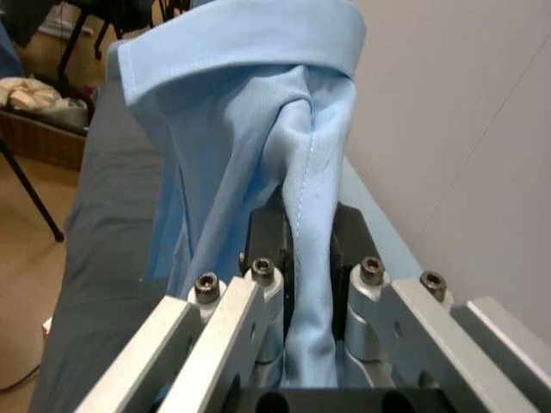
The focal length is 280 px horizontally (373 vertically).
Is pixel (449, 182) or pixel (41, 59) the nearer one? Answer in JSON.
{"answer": "pixel (449, 182)"}
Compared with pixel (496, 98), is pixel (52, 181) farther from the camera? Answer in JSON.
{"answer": true}
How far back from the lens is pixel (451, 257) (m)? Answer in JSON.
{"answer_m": 0.573}
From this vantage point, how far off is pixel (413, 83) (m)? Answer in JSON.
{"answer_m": 0.653}
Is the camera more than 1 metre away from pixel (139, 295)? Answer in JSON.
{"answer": false}
